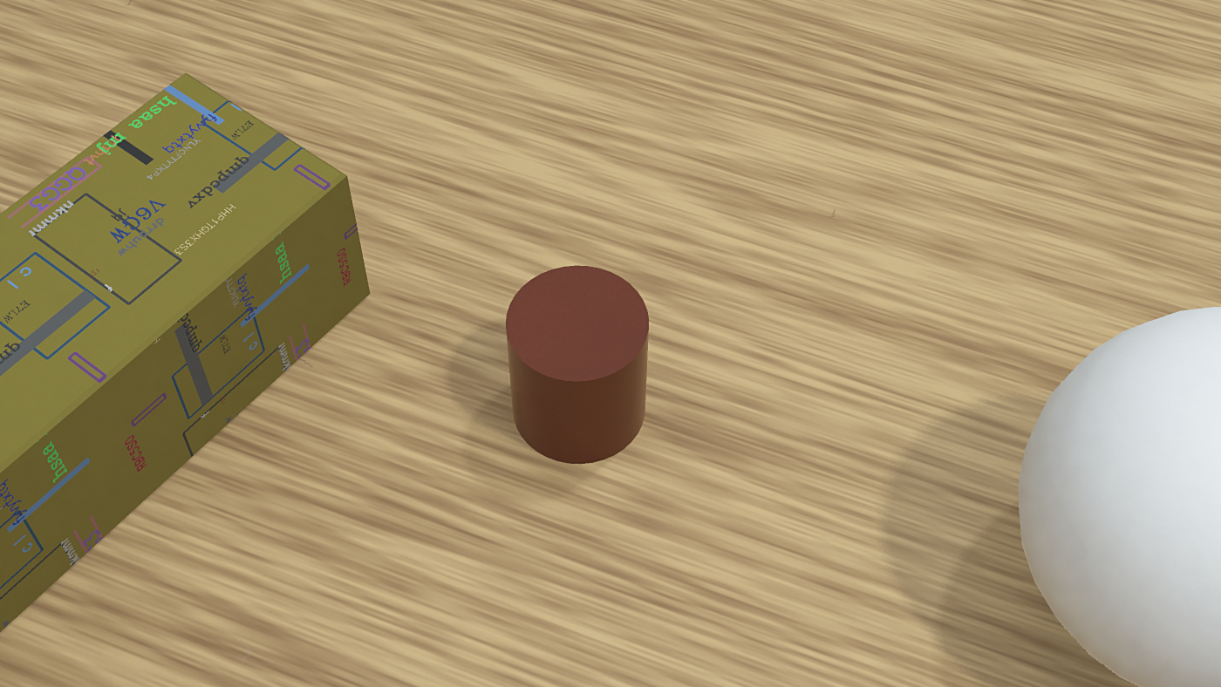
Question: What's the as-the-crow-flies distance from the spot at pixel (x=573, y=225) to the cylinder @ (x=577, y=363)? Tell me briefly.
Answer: Just about 63 mm.

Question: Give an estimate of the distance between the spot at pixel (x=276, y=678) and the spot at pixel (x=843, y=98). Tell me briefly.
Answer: Approximately 182 mm.

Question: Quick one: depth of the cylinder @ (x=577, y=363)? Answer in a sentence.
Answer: The camera is 287 mm from the cylinder @ (x=577, y=363).

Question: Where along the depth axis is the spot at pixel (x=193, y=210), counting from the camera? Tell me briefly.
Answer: Looks like 294 mm.

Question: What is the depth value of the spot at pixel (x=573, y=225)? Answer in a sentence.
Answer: The spot at pixel (x=573, y=225) sits about 343 mm away.

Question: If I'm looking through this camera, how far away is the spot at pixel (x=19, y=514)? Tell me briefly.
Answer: Somewhere near 273 mm.

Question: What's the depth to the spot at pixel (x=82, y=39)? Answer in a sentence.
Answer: I'd say 375 mm.

